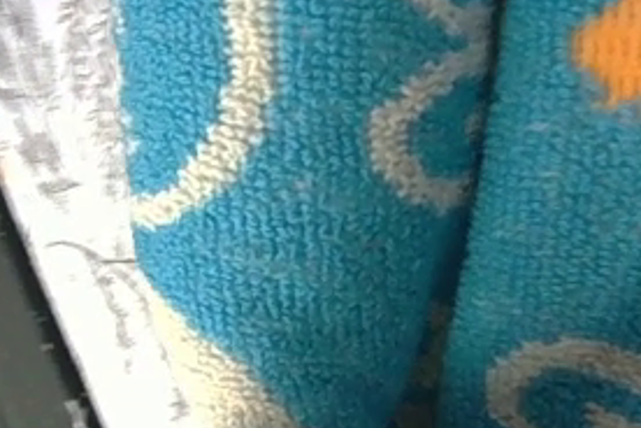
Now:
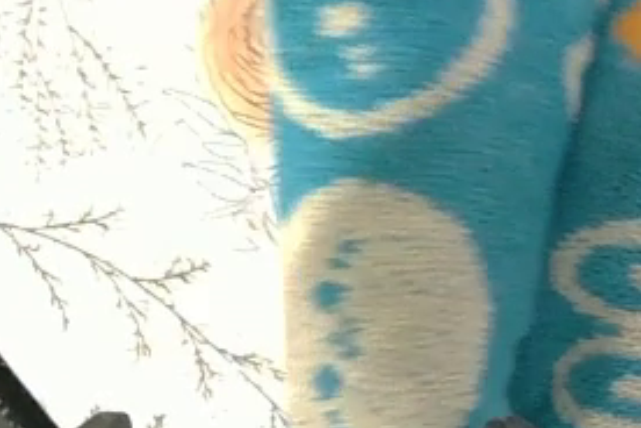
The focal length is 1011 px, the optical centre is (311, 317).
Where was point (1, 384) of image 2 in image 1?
[87, 414]
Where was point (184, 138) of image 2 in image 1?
hidden
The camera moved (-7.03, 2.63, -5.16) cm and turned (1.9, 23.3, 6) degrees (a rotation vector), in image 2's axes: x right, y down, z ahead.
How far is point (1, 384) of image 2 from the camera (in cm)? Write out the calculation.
Same point in image 1: (87, 414)
Lens distortion: small
Corrected for the turn = (87, 414) rotated by (-1.9, -23.3, -6) degrees = (-402, 524)
Parallax in x = -402 − 1 = -403 px
Pixels from centre = -402 − 311 = -713 px
Depth = (focal length × move right − pixels from centre × move ahead) / parallax = (1011 × (-7.03) − (-713) × (-5.16)) / (-403) = (-7107.33 − 3679.08) / (-403) = -10786.41 / (-403) = 26.8 cm
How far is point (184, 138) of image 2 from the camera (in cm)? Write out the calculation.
Same point in image 1: hidden, so can't triangulate
Depth ≈ 22.8 cm
